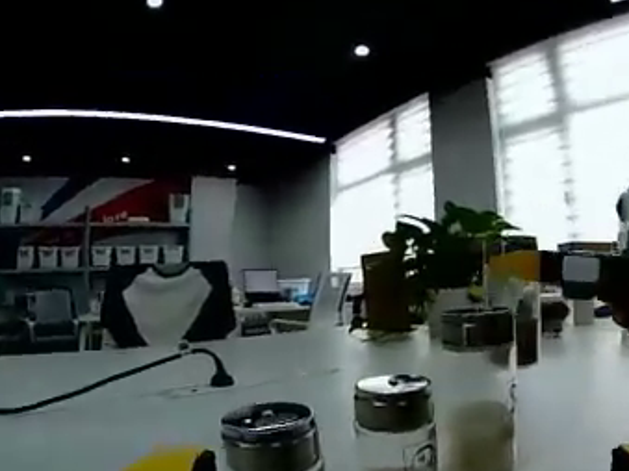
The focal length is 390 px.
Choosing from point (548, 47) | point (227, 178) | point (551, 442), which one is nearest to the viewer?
point (551, 442)

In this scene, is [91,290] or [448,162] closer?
[448,162]

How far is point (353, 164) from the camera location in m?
4.328

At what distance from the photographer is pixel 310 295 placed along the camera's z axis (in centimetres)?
353.0

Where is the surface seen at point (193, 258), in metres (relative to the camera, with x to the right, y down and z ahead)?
(-1.608, 0.264, 4.997)

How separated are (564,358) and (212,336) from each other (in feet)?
3.245

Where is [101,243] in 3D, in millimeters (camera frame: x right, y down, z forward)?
(-2778, 16, 4491)

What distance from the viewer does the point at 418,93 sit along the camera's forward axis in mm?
3405

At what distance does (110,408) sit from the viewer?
436 millimetres

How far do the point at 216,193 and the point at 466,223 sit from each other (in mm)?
4821

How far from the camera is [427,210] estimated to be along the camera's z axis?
3.283 metres

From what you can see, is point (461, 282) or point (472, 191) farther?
point (472, 191)

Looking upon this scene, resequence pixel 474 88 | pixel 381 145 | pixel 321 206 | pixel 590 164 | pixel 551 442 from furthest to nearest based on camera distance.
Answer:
pixel 321 206, pixel 381 145, pixel 474 88, pixel 590 164, pixel 551 442

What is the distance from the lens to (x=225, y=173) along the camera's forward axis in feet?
18.437

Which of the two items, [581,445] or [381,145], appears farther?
[381,145]

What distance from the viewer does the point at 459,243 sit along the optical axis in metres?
0.951

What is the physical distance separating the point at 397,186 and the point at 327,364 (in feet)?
10.199

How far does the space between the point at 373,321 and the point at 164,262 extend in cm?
405.8

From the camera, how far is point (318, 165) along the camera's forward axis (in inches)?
191.96

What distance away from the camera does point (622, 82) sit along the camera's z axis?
5.846ft

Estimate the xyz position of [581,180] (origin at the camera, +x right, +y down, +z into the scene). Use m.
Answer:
(1.659, -0.403, 2.047)

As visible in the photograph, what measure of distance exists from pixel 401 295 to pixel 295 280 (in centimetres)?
266.0

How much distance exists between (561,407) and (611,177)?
7.343 ft
